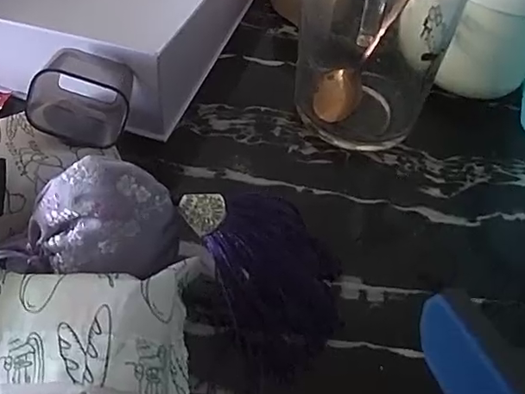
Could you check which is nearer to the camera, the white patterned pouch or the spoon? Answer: the white patterned pouch
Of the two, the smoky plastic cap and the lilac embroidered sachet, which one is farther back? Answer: the smoky plastic cap
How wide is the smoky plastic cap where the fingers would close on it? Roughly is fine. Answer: 5 cm
